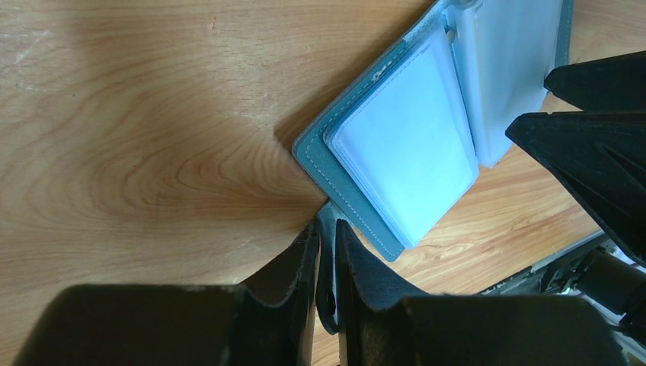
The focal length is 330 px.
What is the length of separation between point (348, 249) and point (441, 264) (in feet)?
0.52

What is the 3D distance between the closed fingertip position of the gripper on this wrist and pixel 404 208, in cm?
3.9

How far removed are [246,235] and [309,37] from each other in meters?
0.08

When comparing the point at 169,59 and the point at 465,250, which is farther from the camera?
the point at 465,250

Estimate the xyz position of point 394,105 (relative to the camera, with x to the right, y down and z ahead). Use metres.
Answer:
(0.025, -0.031, 0.128)

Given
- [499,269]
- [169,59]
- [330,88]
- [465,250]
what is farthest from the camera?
[499,269]

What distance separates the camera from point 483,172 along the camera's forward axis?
20.9 centimetres

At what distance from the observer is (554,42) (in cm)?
17.1

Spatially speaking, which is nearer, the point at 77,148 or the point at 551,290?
the point at 77,148

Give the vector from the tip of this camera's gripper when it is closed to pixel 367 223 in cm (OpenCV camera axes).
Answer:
(2.0, 0.0, 0.6)

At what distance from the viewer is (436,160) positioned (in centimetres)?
15.7

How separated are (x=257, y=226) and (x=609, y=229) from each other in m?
0.15

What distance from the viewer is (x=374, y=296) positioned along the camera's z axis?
2.74 inches

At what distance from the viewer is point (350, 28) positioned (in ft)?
0.38

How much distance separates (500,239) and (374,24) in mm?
228

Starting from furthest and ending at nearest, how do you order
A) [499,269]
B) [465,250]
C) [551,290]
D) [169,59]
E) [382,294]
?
[551,290]
[499,269]
[465,250]
[169,59]
[382,294]

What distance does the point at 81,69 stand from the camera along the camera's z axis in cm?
8.2

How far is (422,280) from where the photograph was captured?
237mm

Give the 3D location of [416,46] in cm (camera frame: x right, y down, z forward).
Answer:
(3.3, -5.3, 12.4)

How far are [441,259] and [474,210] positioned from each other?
42 millimetres

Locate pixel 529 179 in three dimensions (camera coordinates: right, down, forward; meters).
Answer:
(0.153, -0.005, 0.250)

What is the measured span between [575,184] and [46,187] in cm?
20.0

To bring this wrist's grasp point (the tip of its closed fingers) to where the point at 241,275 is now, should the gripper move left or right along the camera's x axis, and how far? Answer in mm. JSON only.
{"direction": "left", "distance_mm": 37}

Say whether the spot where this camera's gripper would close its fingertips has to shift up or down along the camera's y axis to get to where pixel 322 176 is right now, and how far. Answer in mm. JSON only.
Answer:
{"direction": "up", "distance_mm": 21}

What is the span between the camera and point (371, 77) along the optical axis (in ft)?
0.40

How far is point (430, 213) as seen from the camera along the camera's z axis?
0.569ft

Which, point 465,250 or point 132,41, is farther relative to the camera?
point 465,250
